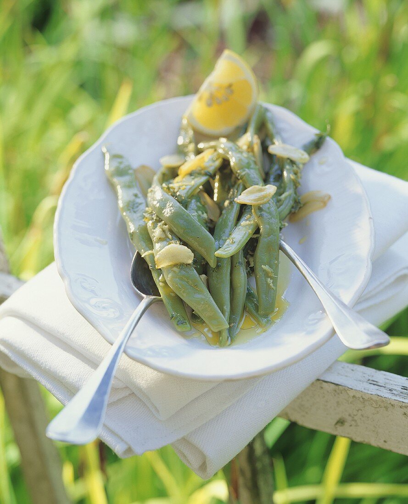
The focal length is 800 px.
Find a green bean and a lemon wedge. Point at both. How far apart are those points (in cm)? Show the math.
Green bean: pixel (141, 232), depth ≈ 55.5 cm
Lemon wedge: pixel (224, 96), depth ≈ 64.4 cm
Offset across the image ≈ 12.7 cm
Depth offset = 64.4 − 55.5 = 8.9 cm
Straight-line distance = √(offset across the image² + depth offset²) = √(12.7² + 8.9²) = 15.5 cm
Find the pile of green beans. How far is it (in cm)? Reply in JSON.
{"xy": [214, 222], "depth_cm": 57.3}
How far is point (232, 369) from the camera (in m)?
0.461
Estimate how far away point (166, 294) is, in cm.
51.6
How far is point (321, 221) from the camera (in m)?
0.571
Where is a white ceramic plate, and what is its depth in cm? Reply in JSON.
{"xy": [112, 253], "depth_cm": 55.8}
